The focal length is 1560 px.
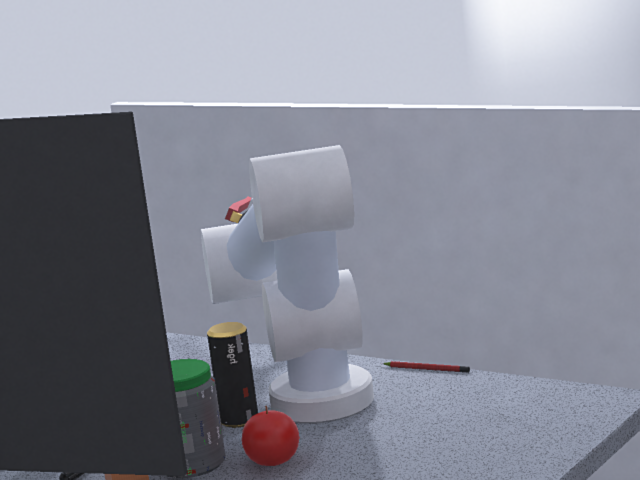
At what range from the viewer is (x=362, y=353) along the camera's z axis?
9.043ft

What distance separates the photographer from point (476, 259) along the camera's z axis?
2.562m

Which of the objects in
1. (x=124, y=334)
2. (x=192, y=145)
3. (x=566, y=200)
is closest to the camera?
(x=124, y=334)

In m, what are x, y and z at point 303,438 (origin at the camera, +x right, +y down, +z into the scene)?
(-0.021, 0.257, 2.017)

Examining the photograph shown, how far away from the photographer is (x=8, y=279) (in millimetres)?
1604

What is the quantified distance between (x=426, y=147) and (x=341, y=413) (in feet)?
2.110

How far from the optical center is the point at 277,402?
208.1cm

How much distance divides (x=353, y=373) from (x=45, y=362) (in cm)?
60.9

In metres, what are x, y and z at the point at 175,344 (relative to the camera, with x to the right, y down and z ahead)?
(-0.227, 0.164, 2.449)

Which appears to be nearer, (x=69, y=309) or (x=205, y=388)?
(x=69, y=309)

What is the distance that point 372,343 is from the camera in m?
2.737

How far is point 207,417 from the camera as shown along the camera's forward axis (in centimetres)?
192.7

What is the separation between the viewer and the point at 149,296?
1556 mm

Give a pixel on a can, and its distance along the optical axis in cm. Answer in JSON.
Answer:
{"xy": [232, 373], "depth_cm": 205.6}

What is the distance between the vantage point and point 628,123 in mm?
2336

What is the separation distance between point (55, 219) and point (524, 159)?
1073 mm

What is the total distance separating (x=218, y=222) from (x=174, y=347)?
0.475 meters

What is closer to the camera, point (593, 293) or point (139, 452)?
point (139, 452)
